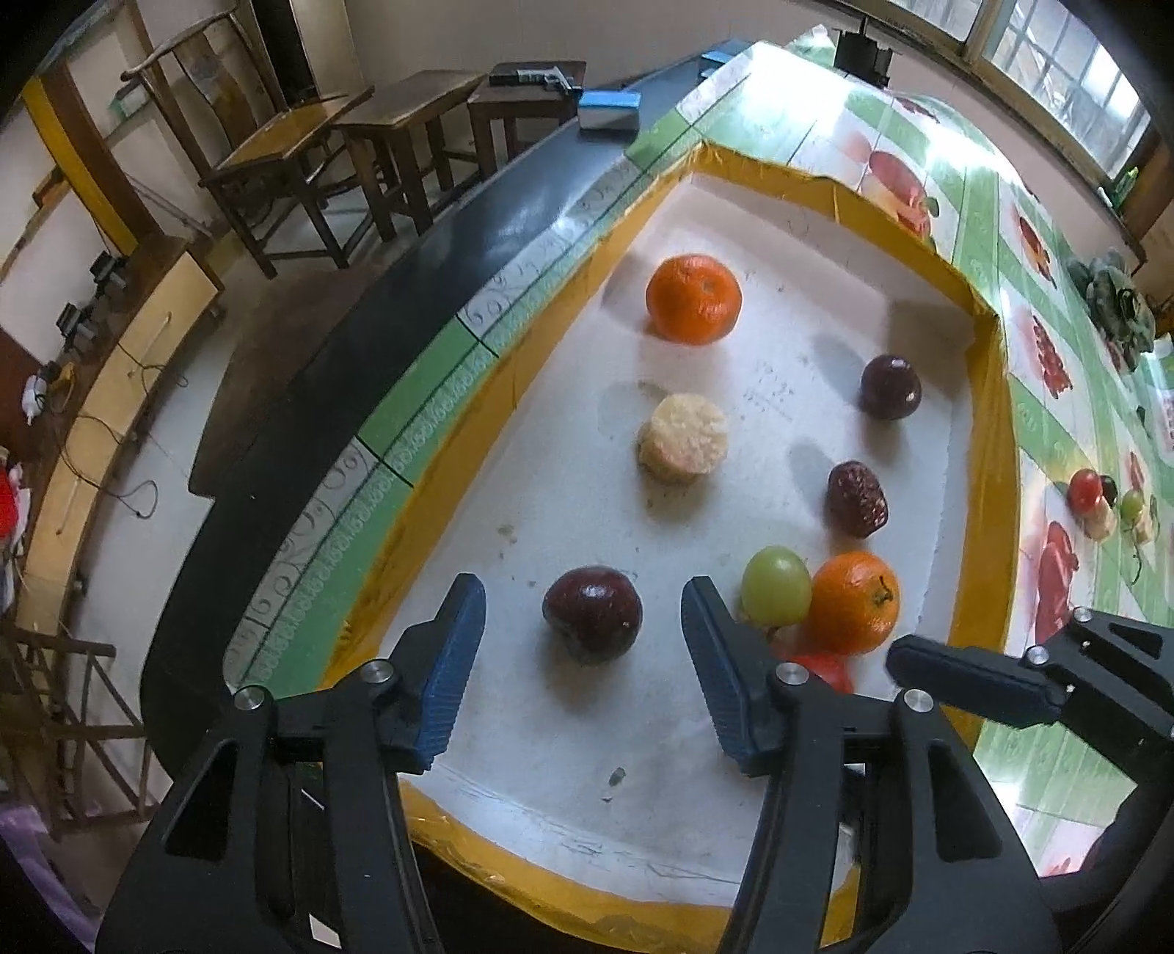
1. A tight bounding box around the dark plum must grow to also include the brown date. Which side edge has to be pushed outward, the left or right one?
right
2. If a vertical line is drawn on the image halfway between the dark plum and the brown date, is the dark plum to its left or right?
left
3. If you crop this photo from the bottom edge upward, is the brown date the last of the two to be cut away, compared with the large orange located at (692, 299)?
no
